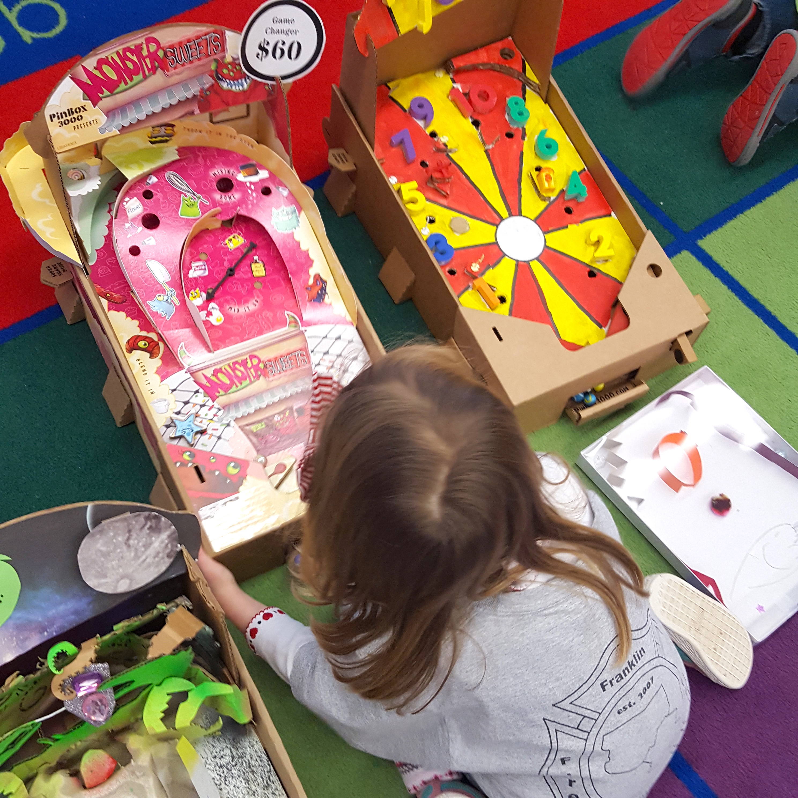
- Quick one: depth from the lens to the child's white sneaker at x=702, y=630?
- Roughly 1.55 metres.
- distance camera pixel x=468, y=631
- Depth: 1.21 metres.
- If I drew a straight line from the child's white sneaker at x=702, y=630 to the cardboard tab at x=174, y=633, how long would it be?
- About 0.70 metres apart.
